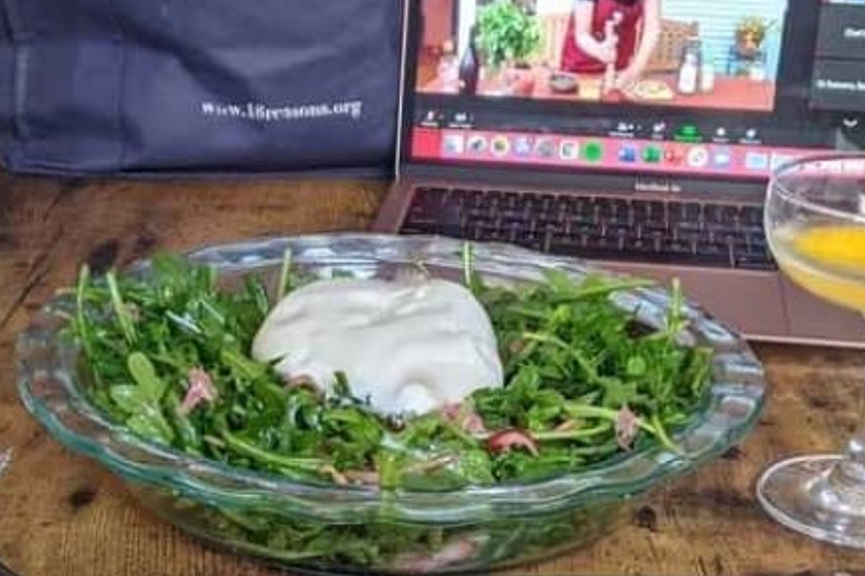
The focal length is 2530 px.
Give me a length estimate for the glass pie dish.
=> about 0.243 m
Okay, and how long is the burrata cheese?
=> about 0.090 m
Give me the depth of the burrata cheese.
=> about 0.930 m
